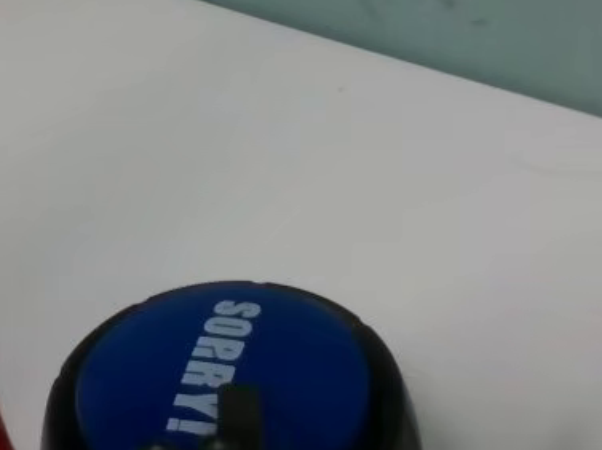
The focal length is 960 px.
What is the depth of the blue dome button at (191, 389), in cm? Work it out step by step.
Real size ≈ 6.3 cm
Opposite edges: (77, 388), (369, 391)
Size in pixels = √((369 - 77)² + (391 - 388)²) = 292 px
Distance = focal length × real size / size in pixels = 960 × 6.3 / 292 = 20.7 cm
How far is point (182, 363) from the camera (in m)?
0.209
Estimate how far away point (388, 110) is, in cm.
36.8
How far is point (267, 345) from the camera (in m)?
0.212
